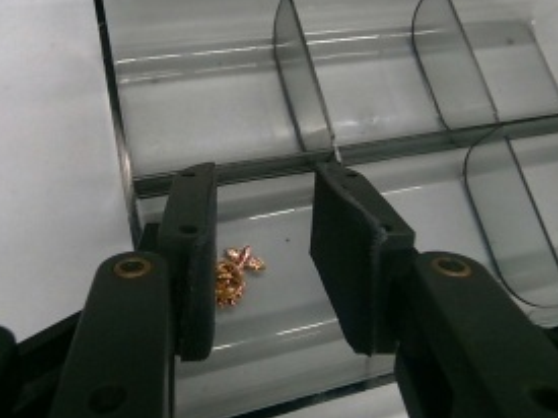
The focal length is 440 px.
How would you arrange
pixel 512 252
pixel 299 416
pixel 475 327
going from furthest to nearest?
1. pixel 512 252
2. pixel 299 416
3. pixel 475 327

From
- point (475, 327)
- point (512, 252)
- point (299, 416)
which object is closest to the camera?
point (475, 327)

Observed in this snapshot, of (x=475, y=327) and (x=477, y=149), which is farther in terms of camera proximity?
(x=477, y=149)

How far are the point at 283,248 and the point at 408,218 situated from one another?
4.7 centimetres

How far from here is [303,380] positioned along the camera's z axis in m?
0.137

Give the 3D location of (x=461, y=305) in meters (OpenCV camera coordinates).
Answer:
(0.026, 0.014, 0.067)

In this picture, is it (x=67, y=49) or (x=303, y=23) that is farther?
(x=303, y=23)

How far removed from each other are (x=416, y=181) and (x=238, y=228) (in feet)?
0.223

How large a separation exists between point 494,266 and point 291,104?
0.092 metres

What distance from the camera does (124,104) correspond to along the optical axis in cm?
14.4

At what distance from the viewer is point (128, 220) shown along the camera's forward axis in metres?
0.136

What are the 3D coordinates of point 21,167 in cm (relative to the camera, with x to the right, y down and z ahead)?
(-8.2, -1.3, 13.1)

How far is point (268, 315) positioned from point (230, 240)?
27mm

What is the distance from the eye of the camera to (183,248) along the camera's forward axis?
7.5cm

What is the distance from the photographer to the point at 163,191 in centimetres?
13.8

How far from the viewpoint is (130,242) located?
0.134 m

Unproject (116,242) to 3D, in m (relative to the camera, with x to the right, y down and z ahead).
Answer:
(-0.051, 0.010, 0.133)

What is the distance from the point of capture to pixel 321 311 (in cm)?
14.4

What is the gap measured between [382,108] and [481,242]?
6.0cm

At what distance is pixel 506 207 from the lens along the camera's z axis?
0.153m

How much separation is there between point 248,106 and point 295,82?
1.8 centimetres

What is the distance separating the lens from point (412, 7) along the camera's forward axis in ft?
0.601
